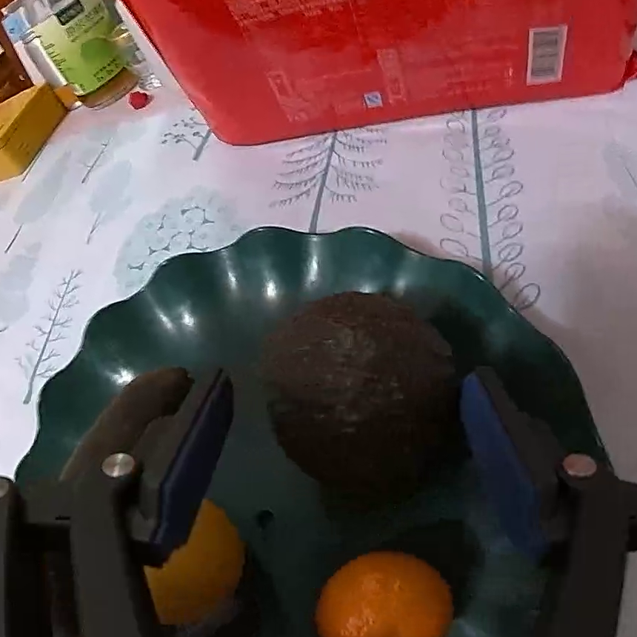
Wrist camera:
Question: If the yellow-orange fruit at pixel (196, 569) slid steadily rightward across the picture while the cup pack stayed put, would their side-to-side gap shrink at first?
A. no
B. yes
Answer: B

Question: To crop this photo so the yellow-orange fruit at pixel (196, 569) is cut out but the small orange at pixel (383, 609) stays in, which side should be trimmed: right or left?
A. right
B. left
Answer: B

Question: Dragging both straight at the camera, does the cup pack reach it before the small orange at pixel (383, 609)?
A. no
B. yes
Answer: A

Question: If objects were handed over in order from the top of the image to the bottom, which of the avocado or the small orange at pixel (383, 609) would be handed over first?
A. the small orange
B. the avocado
Answer: B

